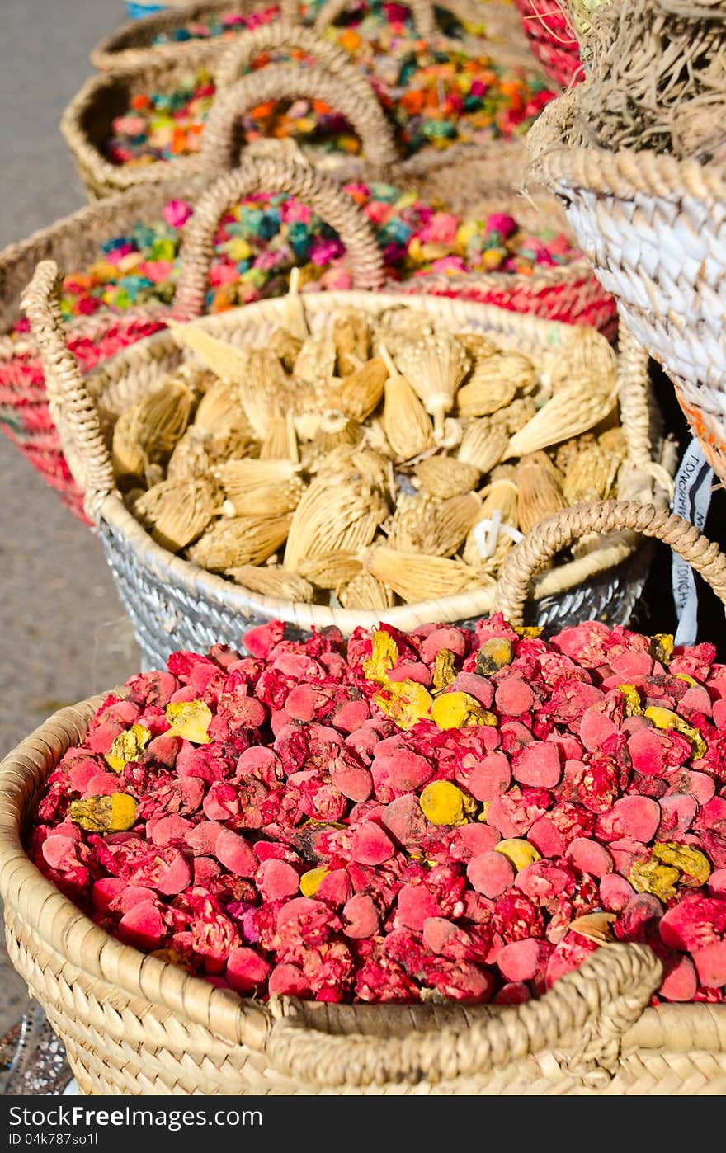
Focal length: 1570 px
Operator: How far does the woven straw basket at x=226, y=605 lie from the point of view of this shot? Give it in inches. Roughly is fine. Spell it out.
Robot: forty-one inches
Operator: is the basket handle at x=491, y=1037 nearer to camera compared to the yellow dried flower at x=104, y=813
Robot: yes
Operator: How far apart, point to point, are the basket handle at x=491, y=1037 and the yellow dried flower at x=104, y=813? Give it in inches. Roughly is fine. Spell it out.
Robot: eleven inches
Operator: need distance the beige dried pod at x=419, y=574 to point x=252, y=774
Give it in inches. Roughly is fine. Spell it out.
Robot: ten inches
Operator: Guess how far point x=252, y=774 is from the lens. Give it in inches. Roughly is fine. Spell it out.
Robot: thirty-five inches
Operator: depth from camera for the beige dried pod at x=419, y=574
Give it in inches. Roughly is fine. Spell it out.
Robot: forty-three inches
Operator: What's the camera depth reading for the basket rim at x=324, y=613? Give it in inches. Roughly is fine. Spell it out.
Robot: forty inches
